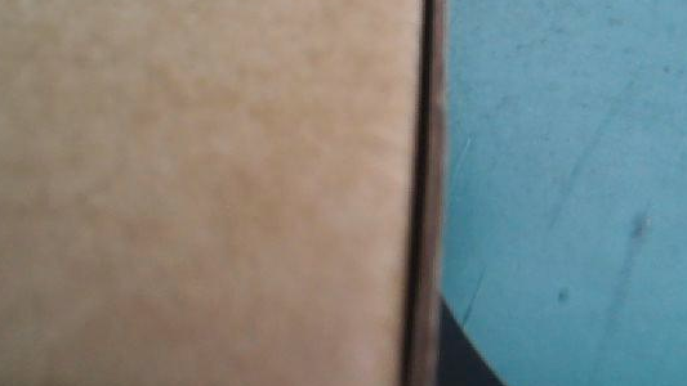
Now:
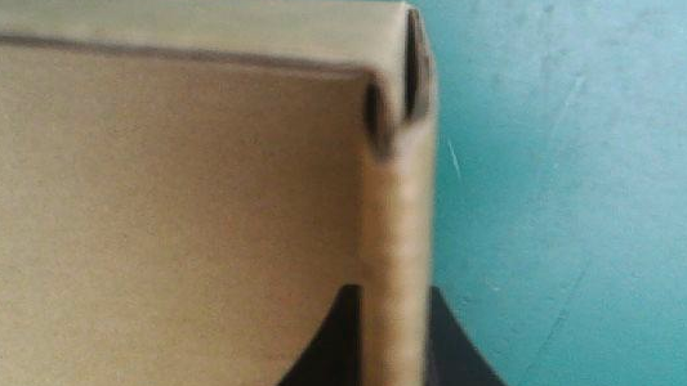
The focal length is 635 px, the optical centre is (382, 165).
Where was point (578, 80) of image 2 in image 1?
[467, 140]
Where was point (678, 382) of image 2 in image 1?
[552, 359]
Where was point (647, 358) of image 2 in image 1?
[528, 340]
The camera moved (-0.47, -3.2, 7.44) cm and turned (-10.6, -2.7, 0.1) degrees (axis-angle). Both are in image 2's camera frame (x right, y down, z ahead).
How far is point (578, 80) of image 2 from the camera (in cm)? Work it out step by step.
In image 1: (467, 140)
Lens distortion: small
Without the rotation = (467, 140) rotated by (10.6, 2.7, -0.1) degrees = (500, 19)
Disparity in x = 500 - 578 = -78 px
Pixels from centre = 500 - 382 = 118 px
Depth = (focal length * move right - pixels from centre * move ahead) / disparity = (635 * (-0.47) - 118 * 7.44) / (-78) = (-298.45 - 877.92) / (-78) = -1176.37 / (-78) = 15.1 cm
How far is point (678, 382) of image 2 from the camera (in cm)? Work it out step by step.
In image 1: (552, 359)
Lens distortion: small
Without the rotation = (552, 359) rotated by (10.6, 2.7, -0.1) degrees = (578, 237)
Disparity in y = 237 - 382 = -145 px
Pixels from centre = 237 - 165 = 72 px
Depth = (focal length * move down - pixels from centre * move ahead) / disparity = (635 * (-3.2) - 72 * 7.44) / (-145) = (-2032 - 535.68) / (-145) = -2567.68 / (-145) = 17.7 cm
